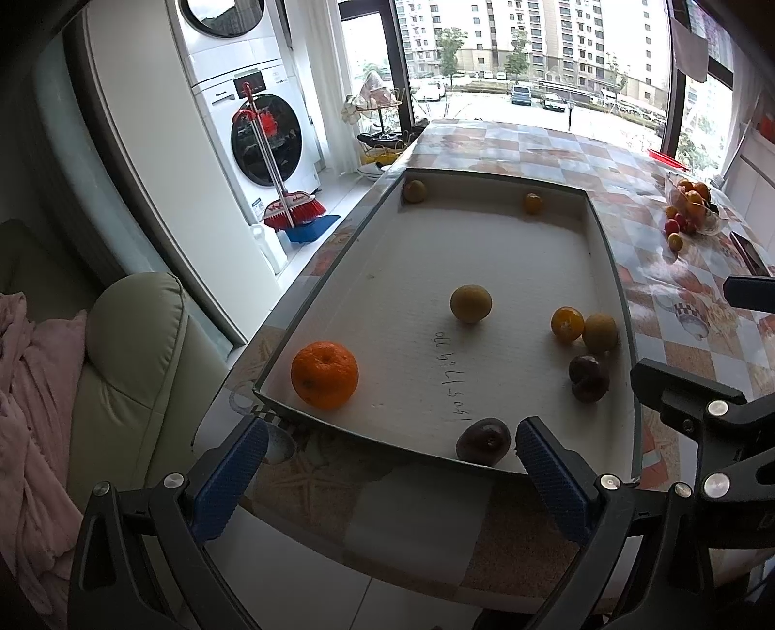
Scanning the photo from the right edge inward, does the small orange fruit seen at (567, 323) show up later than the large orange seen at (323, 373)? -> no
In standard pixel coordinates, does the large orange seen at (323, 373) have a larger x-coordinate than the dark red fruit seen at (589, 378)? -> no
In the camera image, which way does the gripper travel when it goes straight from the yellow-brown fruit seen at (471, 303) over to the dark red fruit seen at (589, 378): left or right? -> right
